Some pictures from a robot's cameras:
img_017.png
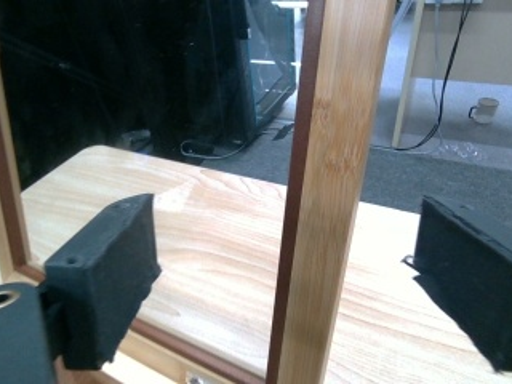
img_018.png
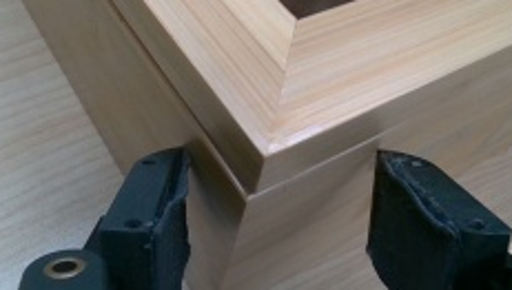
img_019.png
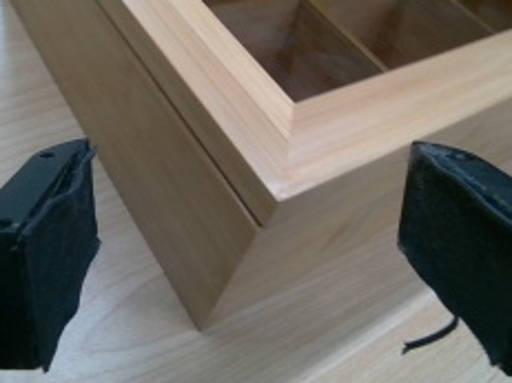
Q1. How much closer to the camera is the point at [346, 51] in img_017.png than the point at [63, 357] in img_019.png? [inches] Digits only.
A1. 2.5

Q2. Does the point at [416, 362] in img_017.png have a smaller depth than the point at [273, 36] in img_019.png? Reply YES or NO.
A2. NO

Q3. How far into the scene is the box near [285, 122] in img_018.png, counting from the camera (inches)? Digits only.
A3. 3.1

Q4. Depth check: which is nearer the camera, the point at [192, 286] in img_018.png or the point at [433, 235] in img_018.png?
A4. point at [433, 235] in img_018.png

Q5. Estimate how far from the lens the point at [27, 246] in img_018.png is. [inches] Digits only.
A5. 5.8

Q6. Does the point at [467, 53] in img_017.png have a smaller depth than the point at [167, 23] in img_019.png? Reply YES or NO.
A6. NO

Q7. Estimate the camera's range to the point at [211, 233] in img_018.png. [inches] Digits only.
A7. 4.1

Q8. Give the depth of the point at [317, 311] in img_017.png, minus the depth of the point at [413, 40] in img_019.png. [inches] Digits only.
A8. -4.3

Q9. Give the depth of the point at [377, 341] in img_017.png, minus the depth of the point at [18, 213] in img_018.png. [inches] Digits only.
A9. 4.2

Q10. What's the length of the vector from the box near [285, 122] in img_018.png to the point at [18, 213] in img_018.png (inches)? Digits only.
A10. 4.5

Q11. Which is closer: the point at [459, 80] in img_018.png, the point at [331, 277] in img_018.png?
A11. point at [459, 80] in img_018.png

